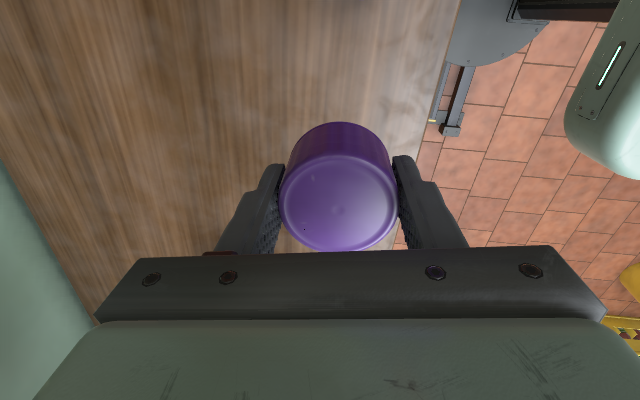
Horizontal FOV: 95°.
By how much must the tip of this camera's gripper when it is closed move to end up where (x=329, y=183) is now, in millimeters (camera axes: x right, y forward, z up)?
(-6, -35, -6)

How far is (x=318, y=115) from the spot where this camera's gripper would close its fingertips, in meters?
0.229

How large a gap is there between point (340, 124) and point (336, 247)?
0.204 ft

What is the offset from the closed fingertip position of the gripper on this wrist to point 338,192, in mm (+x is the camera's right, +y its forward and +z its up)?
(-2, -33, -10)

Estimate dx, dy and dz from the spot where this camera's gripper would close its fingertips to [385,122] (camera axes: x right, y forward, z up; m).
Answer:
(0.072, 0.208, 0.084)

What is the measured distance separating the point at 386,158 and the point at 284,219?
0.057 m

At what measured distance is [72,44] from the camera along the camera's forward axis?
344 mm

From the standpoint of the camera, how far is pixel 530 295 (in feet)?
0.200

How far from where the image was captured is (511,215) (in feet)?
4.895

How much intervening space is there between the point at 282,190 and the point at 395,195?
5.0 cm

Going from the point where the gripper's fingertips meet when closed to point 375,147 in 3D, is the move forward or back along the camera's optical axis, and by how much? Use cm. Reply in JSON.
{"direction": "back", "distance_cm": 2.5}

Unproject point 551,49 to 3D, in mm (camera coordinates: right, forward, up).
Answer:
(859, 1092, 558)

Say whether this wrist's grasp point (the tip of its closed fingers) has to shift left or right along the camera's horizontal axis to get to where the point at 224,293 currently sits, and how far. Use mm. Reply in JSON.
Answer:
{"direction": "left", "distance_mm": 33}

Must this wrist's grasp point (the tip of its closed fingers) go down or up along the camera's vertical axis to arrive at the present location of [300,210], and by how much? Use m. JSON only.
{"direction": "down", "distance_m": 0.018}

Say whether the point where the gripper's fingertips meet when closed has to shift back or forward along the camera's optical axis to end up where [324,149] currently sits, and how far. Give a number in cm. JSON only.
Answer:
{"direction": "back", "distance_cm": 3.9}

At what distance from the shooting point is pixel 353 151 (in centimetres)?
12.3

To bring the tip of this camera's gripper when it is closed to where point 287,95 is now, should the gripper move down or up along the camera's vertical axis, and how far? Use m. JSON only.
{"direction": "up", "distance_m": 0.115}

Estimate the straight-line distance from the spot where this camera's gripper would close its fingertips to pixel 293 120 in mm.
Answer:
236

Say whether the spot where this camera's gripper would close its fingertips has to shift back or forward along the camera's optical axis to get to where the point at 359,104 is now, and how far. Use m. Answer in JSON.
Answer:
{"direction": "forward", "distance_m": 0.198}

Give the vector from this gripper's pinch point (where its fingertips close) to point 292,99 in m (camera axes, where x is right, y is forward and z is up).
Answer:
(-0.044, 0.200, 0.110)
